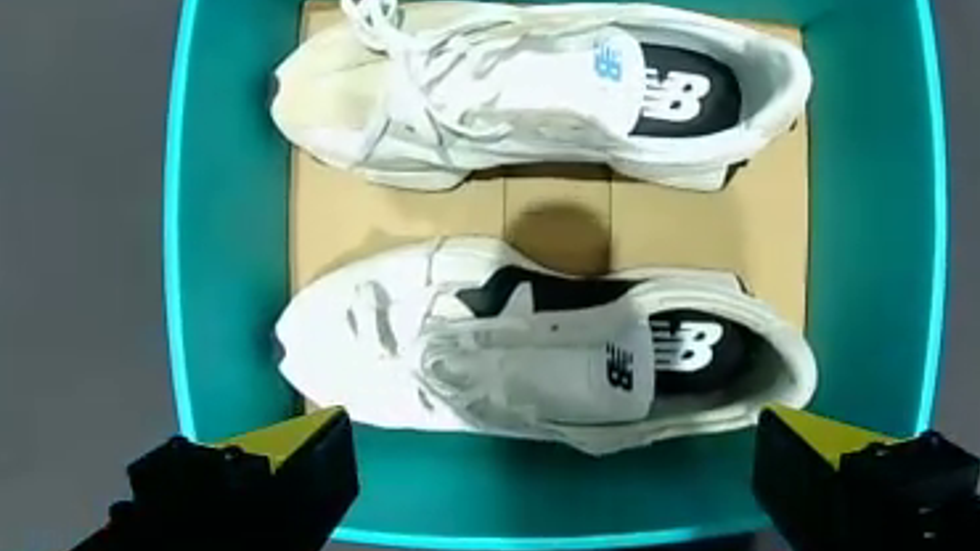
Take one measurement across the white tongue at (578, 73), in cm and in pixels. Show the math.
Actual size ≈ 6.7 cm
Endpoints: (505, 58), (644, 88)
Size in pixels = √((644 − 505)² + (88 − 58)²) = 142 px
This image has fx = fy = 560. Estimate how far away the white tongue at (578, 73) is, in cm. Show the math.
Depth = focal length × actual size ÷ size in pixels = 560 × 6.7 ÷ 142 = 26.4 cm
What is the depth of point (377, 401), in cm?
27.1
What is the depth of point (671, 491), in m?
0.26
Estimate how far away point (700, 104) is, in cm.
31.0
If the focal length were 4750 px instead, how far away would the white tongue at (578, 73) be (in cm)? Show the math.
Depth = focal length × actual size ÷ size in pixels = 4750 × 6.7 ÷ 142 = 224.1 cm
